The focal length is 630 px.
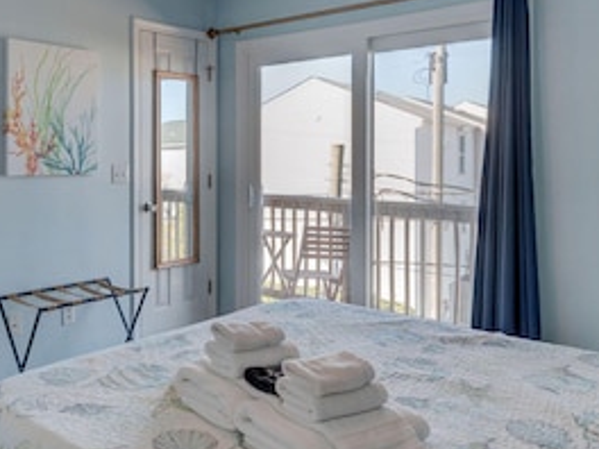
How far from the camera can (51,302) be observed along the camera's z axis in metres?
3.32

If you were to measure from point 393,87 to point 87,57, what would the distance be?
6.00 feet

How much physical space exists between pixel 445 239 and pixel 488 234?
1.52ft

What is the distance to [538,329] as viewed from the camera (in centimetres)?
322

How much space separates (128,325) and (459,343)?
2.30 m

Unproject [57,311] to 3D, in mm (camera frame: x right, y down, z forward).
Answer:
(-1406, 496, 3578)

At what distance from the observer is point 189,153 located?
4.33 meters

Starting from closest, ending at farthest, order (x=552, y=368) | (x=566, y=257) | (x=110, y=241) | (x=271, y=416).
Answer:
(x=271, y=416) < (x=552, y=368) < (x=566, y=257) < (x=110, y=241)

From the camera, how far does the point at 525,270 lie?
3.19 meters

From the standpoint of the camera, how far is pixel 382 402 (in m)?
1.46

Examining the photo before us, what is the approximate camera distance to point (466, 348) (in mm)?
2246

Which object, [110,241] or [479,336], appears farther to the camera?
[110,241]

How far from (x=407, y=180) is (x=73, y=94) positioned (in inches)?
79.4

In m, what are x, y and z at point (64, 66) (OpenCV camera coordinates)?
(-1.35, -0.91, 3.43)

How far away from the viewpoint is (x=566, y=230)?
323cm

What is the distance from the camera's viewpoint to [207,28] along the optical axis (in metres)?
4.39

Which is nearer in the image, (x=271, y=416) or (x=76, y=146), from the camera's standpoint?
(x=271, y=416)

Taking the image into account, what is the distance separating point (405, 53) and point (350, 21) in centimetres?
39

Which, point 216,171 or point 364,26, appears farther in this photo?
point 216,171

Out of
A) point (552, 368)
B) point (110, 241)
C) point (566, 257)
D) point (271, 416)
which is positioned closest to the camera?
point (271, 416)

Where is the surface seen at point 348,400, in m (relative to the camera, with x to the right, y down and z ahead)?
(0.10, 0.37, 1.40)

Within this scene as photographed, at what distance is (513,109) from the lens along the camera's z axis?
318cm

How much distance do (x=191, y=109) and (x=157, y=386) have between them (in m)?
2.86
